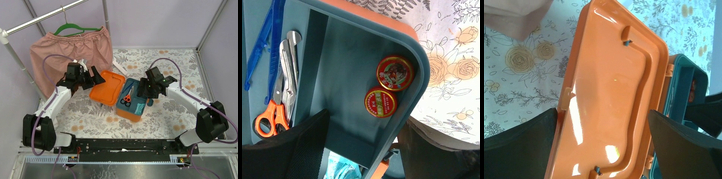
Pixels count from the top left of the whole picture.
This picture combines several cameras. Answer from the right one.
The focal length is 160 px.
Operator: lateral offset of the lid located at [610, 93] from the end effector's fingertips.
Robot: Right 0.008m.
Operator: Determine if the end effector, advanced 0.02m along its pointing direction, would still be short of the lid located at [610, 93]. Write 1 for yes and 0 for no.
Robot: 1
